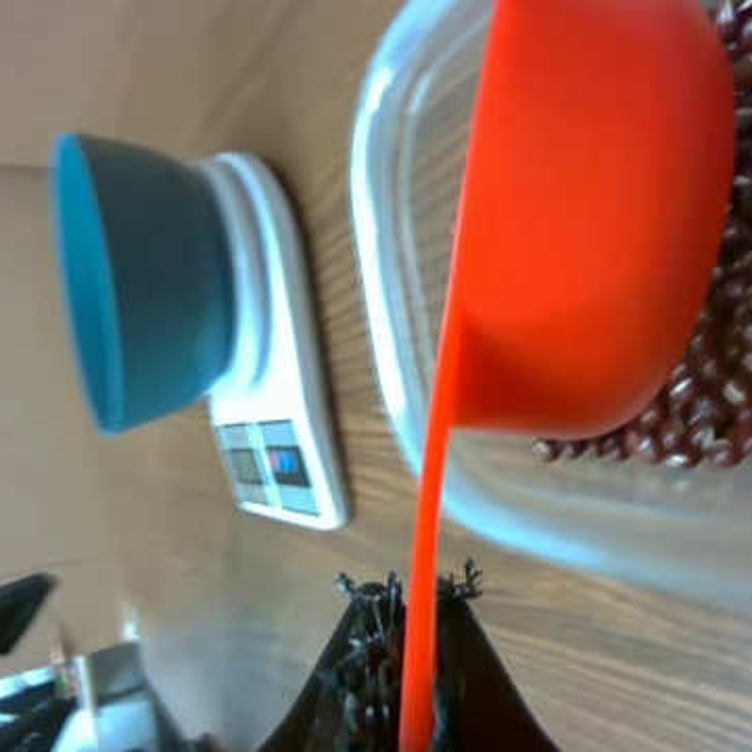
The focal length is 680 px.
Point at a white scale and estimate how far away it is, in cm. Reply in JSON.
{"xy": [268, 395], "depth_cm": 38.0}
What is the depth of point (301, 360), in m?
0.350
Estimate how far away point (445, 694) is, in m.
0.064
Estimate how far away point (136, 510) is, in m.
0.916
